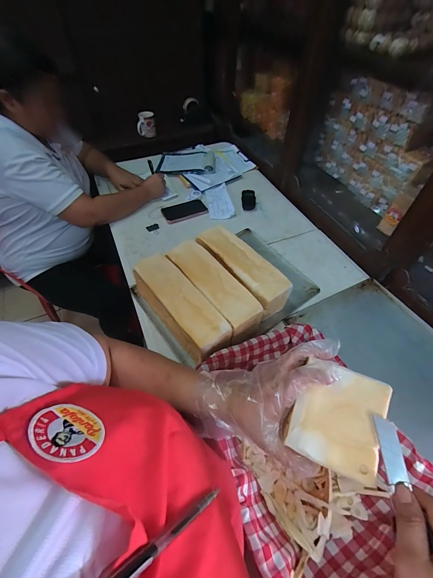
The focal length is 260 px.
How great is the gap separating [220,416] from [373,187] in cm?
81.5

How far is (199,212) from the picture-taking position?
0.968 metres

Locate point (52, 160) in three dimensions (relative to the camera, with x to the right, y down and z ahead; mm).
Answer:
(-471, -368, 755)

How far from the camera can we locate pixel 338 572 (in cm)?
38.8

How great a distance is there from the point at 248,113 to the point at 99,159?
703 mm

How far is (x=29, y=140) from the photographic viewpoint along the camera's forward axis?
716 mm

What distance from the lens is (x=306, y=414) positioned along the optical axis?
0.300 meters

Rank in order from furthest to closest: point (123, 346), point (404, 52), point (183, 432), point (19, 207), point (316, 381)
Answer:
point (19, 207) > point (404, 52) > point (123, 346) > point (316, 381) > point (183, 432)

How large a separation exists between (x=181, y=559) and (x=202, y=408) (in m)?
0.163

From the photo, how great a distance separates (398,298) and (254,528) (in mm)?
671

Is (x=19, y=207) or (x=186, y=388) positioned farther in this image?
(x=19, y=207)

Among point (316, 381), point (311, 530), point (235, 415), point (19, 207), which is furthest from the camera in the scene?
point (19, 207)

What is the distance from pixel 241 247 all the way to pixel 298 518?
0.572 meters

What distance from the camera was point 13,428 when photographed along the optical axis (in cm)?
16.9

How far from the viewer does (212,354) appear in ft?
1.792

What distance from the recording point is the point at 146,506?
196 mm

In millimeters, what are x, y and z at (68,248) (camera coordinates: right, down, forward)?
(-523, -142, 929)

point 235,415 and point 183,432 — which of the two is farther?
point 235,415

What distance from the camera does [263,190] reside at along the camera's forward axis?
1.035 metres

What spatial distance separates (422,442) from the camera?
545mm

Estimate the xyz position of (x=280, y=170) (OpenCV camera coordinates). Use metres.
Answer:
(0.266, -0.488, 1.084)

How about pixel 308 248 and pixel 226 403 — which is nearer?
pixel 226 403

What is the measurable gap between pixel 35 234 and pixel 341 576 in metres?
1.083
